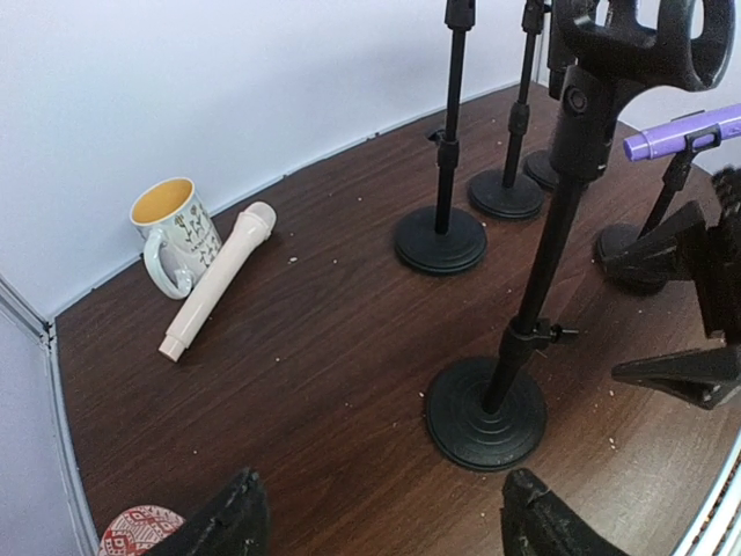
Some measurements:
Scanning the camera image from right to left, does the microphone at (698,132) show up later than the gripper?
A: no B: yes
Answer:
A
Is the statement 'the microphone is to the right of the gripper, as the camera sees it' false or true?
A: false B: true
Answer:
B
